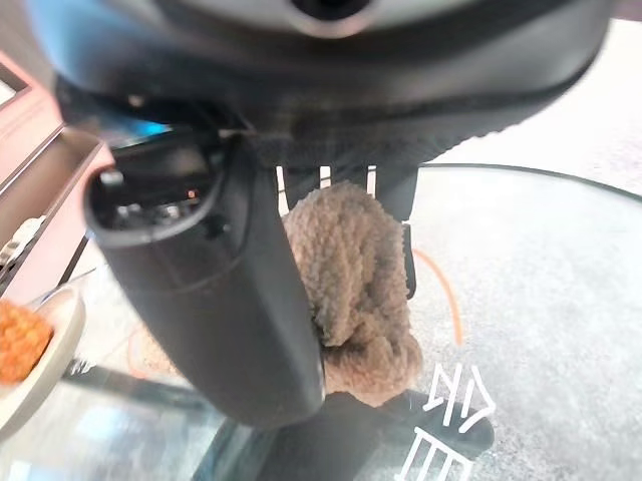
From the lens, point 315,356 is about 7.1 centimeters away.
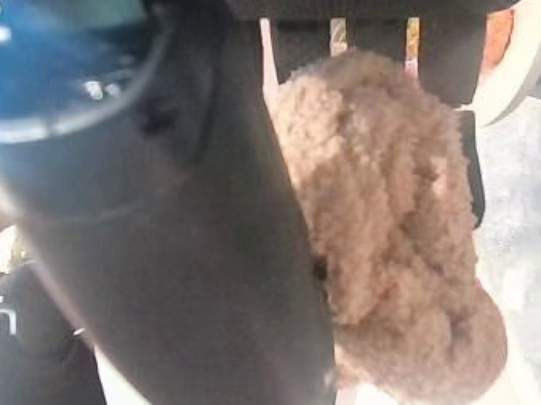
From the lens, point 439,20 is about 8.8 centimeters away.
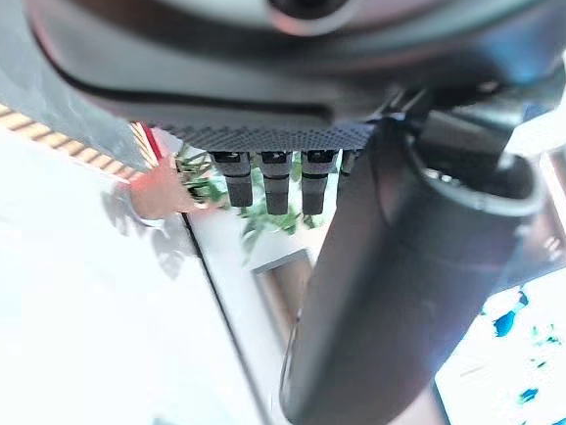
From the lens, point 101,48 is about 4.9 centimeters away.
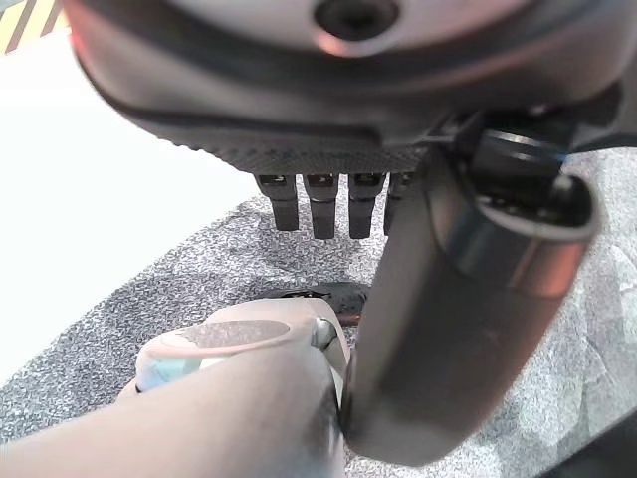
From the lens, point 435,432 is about 8.0 centimeters away.
